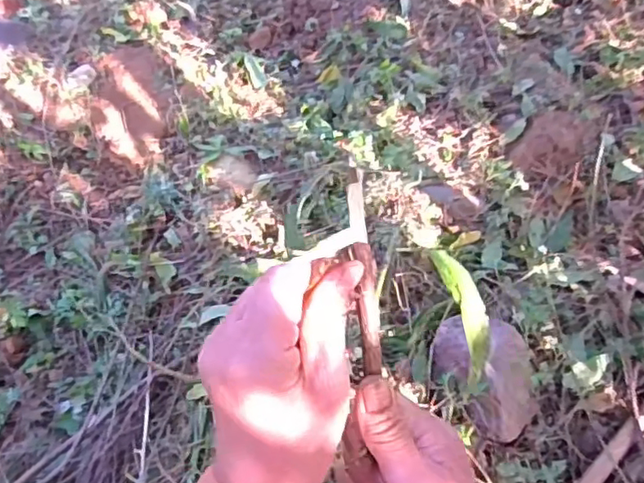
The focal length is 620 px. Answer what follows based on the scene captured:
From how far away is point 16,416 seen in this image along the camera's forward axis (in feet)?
3.302

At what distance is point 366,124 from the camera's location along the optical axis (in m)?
1.246

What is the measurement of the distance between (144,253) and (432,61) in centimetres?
77.4

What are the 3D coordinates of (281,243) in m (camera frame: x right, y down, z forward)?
(-0.072, 0.004, 1.092)

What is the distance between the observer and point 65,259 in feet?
3.751

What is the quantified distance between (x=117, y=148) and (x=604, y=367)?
955 millimetres

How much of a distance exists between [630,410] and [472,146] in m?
0.543

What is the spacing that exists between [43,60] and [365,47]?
0.715 m

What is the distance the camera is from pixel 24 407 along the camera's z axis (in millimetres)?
1016

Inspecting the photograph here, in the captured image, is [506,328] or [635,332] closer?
[506,328]

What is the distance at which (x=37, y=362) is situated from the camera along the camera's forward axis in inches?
41.66

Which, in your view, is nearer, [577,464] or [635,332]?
[577,464]

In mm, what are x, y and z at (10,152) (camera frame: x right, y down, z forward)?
(-630, -179, 1228)

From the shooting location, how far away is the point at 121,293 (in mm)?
1076

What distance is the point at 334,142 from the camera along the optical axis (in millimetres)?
1194

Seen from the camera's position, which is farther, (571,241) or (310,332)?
(571,241)

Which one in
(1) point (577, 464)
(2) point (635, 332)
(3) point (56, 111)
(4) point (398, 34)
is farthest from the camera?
(4) point (398, 34)

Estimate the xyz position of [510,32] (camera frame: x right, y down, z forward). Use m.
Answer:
(0.439, -0.489, 1.487)

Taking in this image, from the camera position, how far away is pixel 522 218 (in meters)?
1.096

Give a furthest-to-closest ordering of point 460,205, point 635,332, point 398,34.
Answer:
point 398,34 → point 460,205 → point 635,332

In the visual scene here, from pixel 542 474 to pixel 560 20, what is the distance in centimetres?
119.8

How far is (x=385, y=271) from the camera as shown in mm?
1039

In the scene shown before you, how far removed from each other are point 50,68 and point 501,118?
94.9cm
